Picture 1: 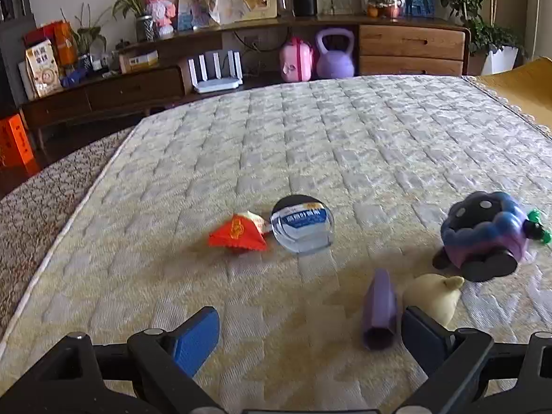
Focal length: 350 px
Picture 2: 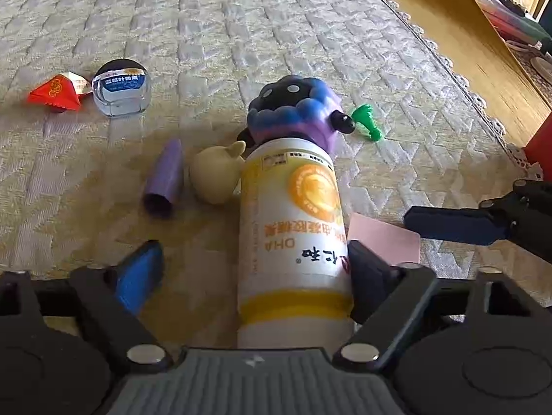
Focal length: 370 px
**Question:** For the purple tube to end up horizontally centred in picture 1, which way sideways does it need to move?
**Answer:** left

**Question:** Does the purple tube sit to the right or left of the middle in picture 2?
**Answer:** left

